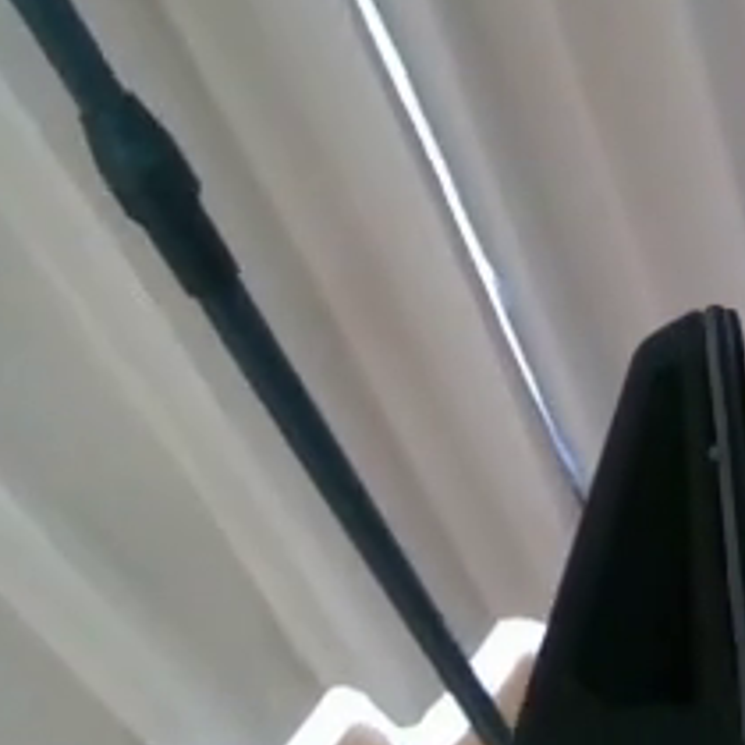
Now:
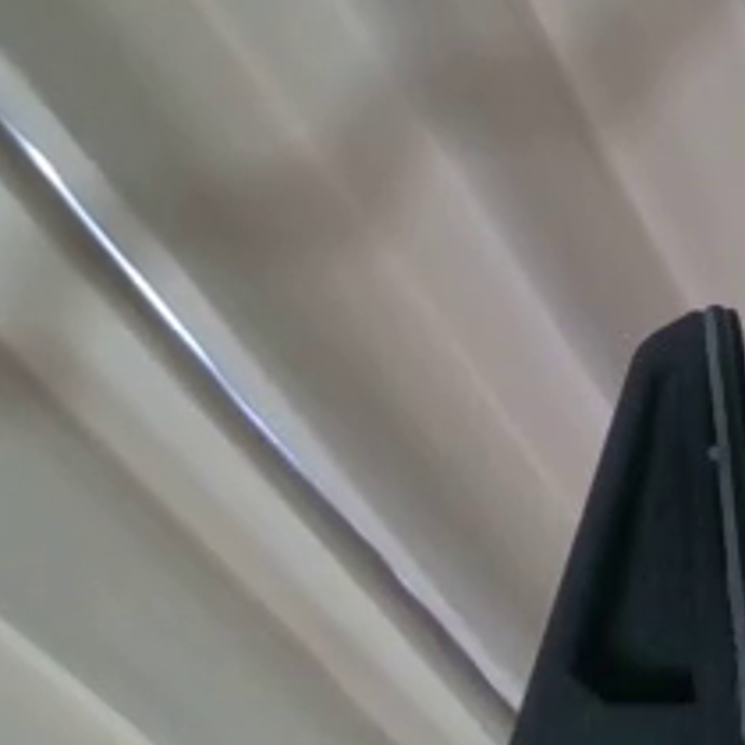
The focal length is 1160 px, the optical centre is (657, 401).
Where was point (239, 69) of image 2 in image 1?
out of view
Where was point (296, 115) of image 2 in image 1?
out of view
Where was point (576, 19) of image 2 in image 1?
out of view
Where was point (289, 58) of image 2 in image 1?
out of view
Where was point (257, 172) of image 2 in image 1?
out of view
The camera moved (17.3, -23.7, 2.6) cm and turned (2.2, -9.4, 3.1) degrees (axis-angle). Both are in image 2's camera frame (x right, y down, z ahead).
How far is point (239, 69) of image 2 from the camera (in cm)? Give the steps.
Match in image 1: out of view, so can't triangulate
Depth ≈ 54.5 cm
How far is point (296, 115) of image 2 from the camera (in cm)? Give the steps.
Match in image 1: out of view, so can't triangulate
Depth ≈ 56.7 cm
